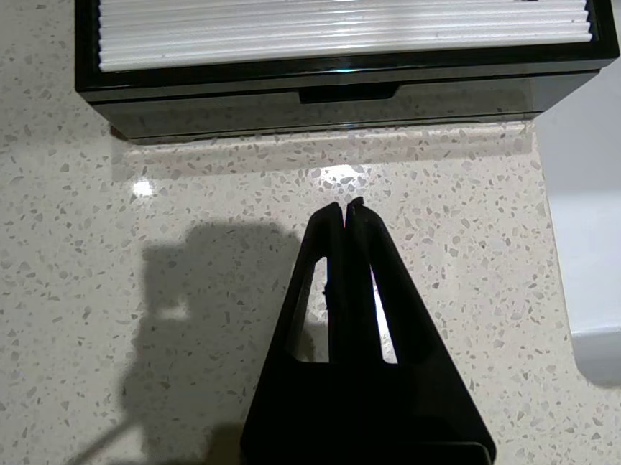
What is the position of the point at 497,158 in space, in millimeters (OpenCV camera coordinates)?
(102, -41, 254)

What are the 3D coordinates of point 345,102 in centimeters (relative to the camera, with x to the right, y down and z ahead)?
(1.6, -5.9, 21.3)

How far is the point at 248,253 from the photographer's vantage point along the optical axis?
0.787 feet

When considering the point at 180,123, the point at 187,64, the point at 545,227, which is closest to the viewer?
the point at 187,64

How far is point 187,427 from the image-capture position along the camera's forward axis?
22.5cm

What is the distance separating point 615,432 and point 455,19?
0.22 m

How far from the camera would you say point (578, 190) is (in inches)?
15.74

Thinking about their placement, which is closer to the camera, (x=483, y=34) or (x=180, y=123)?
(x=483, y=34)

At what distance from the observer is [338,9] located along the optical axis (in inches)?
7.59

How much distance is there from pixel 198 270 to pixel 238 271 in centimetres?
2.0

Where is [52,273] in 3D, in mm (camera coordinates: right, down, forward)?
(-133, 21, 235)

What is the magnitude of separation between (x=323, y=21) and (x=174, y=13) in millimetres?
62

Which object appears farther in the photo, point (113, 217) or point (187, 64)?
point (113, 217)

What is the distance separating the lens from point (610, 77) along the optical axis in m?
0.42

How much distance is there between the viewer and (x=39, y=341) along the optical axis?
0.23 m

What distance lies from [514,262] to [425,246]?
0.157 feet

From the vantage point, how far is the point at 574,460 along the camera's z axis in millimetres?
228

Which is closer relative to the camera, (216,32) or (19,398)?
(216,32)

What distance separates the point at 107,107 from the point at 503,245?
204 millimetres

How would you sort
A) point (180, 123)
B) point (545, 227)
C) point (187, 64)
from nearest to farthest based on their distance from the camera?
point (187, 64), point (180, 123), point (545, 227)

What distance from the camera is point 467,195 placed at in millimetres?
250

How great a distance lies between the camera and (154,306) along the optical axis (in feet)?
0.77

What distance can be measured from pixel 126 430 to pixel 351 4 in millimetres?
223
